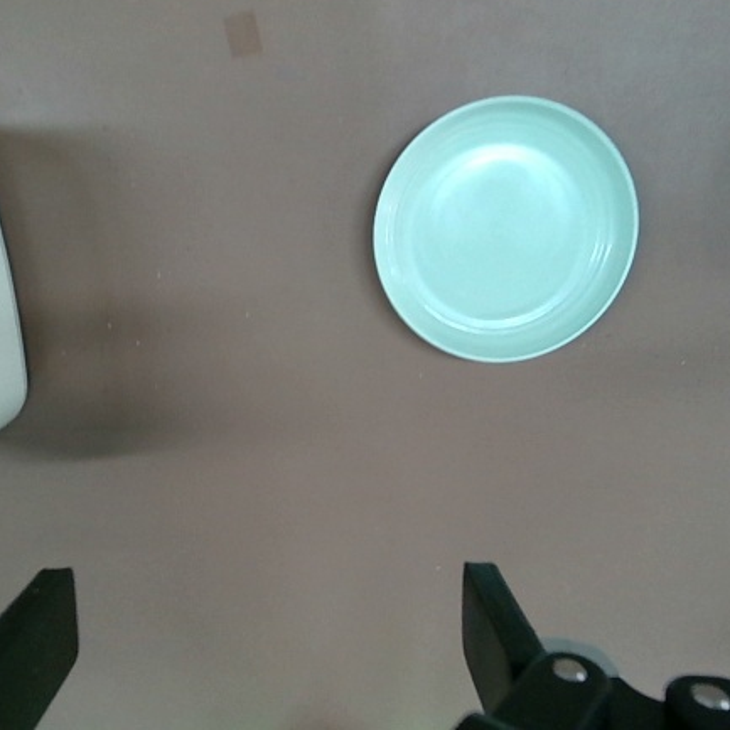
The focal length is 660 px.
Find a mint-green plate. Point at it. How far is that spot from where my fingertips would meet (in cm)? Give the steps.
Where the fingertips would meet: pixel (274, 579), depth ≈ 16.4 cm
Mint-green plate: pixel (506, 223), depth ≈ 50.8 cm
Forward = object depth - fingertip depth = 50.8 - 16.4 = 34.4 cm
Right of the fingertips ≈ 15.9 cm
Down from the fingertips ≈ -14.7 cm
Straight-line distance = √(forward² + right² + down²) = √(34.4² + 15.9² + (-14.7)²) = 40.6 cm
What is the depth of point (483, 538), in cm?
58.0
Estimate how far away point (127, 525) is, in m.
0.585
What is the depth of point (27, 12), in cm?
48.5
